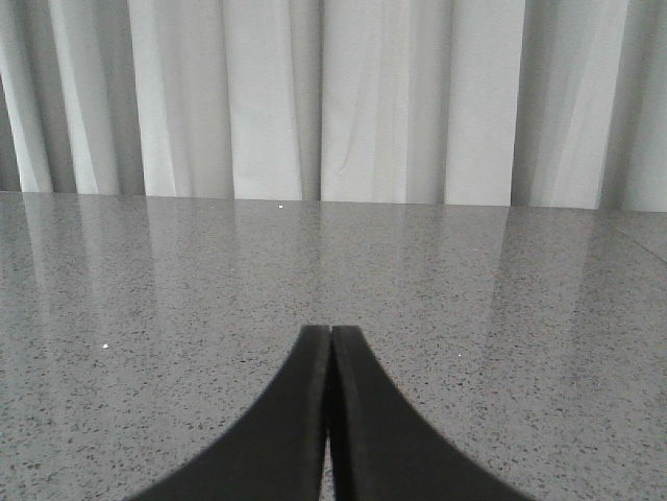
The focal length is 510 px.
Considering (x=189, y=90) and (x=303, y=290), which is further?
(x=189, y=90)

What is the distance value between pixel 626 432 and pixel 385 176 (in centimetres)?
49.5

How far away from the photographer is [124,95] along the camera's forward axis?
2.421 ft

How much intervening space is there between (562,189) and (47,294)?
65.4 cm

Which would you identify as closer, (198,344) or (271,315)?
(198,344)

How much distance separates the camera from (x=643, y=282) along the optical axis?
507 millimetres

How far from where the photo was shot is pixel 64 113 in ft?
2.454

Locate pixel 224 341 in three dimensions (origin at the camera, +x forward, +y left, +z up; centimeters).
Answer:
(38.4, 7.9, -7.7)

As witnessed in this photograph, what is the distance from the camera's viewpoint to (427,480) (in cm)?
6.1

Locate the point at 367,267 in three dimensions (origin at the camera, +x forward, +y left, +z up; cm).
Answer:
(52.5, -3.8, -3.0)

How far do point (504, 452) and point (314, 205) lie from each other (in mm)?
493

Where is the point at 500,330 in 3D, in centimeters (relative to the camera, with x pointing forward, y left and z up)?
(41.0, -13.6, -7.3)

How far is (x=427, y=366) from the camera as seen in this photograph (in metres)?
0.358

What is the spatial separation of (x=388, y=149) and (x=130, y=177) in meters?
0.391

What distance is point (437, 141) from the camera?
735 mm

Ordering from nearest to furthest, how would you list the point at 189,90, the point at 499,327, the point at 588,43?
1. the point at 499,327
2. the point at 588,43
3. the point at 189,90

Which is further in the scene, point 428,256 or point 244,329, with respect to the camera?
point 428,256

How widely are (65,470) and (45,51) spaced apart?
2.108 ft

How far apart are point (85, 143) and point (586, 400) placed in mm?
701

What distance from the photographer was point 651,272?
20.91 inches

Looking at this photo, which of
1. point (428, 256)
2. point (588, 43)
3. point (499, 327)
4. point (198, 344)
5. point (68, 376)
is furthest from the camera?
point (588, 43)

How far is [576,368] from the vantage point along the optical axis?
360 millimetres

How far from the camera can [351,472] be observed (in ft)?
0.213
